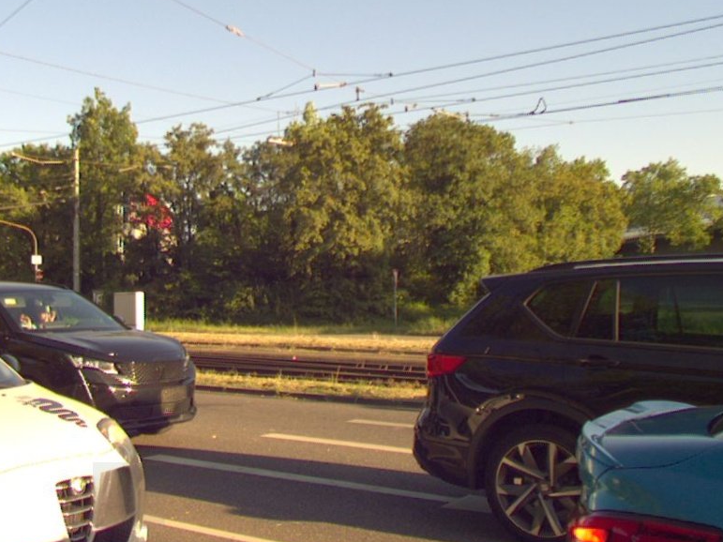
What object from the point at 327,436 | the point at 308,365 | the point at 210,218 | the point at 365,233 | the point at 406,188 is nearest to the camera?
the point at 327,436

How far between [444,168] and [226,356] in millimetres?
28417

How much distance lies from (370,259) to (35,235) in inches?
1142

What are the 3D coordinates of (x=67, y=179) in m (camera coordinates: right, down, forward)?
(-20.24, -6.19, 62.69)

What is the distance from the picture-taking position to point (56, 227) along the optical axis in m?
60.9

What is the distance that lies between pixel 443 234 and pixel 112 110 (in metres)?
24.9

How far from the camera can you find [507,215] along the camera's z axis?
51.0 metres

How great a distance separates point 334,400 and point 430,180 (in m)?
36.1

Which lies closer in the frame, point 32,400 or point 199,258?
point 32,400

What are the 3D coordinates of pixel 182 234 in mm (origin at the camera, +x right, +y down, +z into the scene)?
(-10621, -2092, 54939)

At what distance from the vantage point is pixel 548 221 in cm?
6355

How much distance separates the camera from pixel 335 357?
25.1 m

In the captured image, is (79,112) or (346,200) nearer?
(346,200)

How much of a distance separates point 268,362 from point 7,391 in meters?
18.5

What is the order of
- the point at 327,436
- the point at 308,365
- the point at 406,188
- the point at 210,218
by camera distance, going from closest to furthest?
the point at 327,436 < the point at 308,365 < the point at 406,188 < the point at 210,218

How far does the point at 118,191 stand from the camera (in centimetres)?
5775

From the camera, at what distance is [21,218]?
59.1 m

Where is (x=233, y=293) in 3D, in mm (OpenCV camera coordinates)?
(-6959, 1151, 50483)

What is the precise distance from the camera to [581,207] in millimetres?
64156

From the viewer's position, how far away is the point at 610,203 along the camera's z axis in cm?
6520

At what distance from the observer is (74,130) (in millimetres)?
60725

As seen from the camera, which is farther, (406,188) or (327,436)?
(406,188)

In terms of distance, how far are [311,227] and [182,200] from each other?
1280 centimetres
